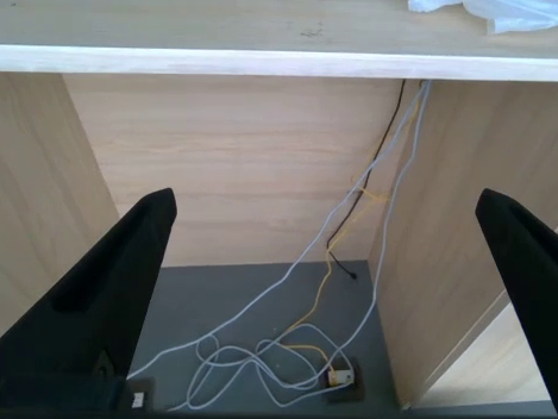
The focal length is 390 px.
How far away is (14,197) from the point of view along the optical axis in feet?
2.16

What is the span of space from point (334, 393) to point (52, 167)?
0.88 metres

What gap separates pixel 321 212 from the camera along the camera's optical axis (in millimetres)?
1162

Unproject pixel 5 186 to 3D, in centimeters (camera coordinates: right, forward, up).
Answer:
(-41.6, 63.4, 3.5)

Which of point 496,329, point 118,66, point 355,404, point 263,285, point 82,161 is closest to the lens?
point 118,66

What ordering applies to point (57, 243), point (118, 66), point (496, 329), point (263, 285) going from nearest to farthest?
1. point (118, 66)
2. point (496, 329)
3. point (57, 243)
4. point (263, 285)

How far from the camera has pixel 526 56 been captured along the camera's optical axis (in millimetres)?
258

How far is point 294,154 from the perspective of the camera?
1007mm

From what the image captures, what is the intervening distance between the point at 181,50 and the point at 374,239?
3.559ft

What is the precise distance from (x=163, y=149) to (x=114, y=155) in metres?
0.12

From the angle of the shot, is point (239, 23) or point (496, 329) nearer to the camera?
point (239, 23)

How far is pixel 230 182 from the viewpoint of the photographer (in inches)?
42.24

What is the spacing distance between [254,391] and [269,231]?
450 millimetres

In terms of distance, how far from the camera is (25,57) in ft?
0.80

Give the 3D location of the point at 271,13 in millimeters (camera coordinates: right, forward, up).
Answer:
(-5, 326, 158)

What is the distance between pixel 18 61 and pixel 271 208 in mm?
916

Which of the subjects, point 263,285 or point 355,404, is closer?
point 355,404

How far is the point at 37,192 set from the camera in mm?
728

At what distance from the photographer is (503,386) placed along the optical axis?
2.860ft

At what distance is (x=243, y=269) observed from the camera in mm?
1329

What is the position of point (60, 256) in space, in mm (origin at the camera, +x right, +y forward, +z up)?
(-426, 803, -93)

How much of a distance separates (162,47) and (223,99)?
65.7 centimetres

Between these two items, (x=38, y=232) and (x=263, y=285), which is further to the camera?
(x=263, y=285)
